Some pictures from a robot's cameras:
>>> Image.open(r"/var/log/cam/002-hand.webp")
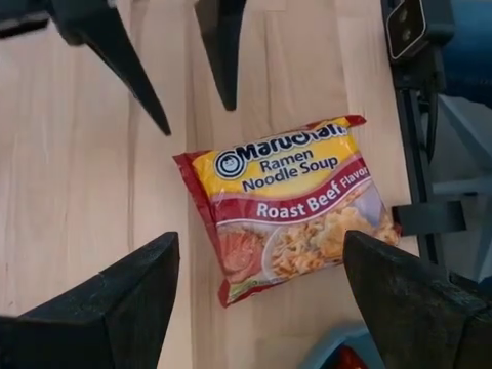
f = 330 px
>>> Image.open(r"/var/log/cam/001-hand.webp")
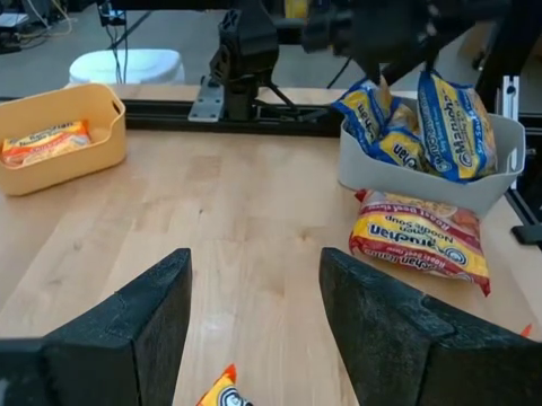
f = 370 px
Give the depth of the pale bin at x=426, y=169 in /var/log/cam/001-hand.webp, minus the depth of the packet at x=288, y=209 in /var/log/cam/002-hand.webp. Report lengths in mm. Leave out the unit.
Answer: 202
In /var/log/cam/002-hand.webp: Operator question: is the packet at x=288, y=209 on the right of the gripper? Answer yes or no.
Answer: yes
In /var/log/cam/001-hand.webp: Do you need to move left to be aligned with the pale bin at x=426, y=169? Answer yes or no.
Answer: no
